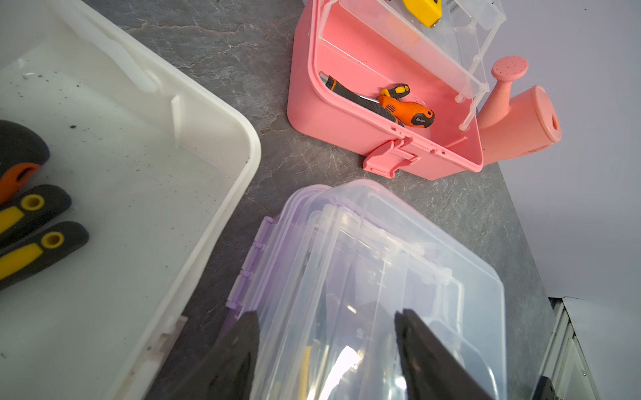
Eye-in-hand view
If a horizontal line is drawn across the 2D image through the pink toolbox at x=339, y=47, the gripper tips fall below it.
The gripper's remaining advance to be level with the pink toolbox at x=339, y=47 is 11.5 in.
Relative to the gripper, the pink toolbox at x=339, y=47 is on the right.
